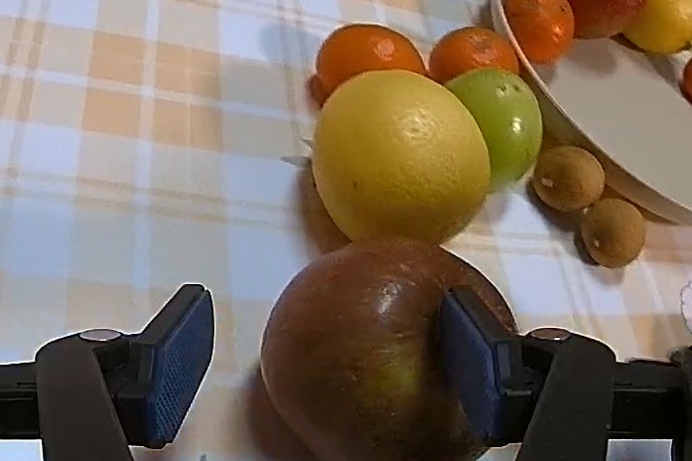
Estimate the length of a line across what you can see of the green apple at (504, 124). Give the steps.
True size ≈ 4.2 cm
Edges: (481, 69), (526, 176)
Size in pixels = √((526 − 481)² + (176 − 69)²) = 116 px
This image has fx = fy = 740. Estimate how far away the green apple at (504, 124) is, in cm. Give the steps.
Depth = focal length × true size / size in pixels = 740 × 4.2 / 116 = 26.8 cm
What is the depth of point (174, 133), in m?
0.247
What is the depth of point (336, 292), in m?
0.154
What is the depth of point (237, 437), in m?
0.187
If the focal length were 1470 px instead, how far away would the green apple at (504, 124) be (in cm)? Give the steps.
Depth = focal length × true size / size in pixels = 1470 × 4.2 / 116 = 53.2 cm
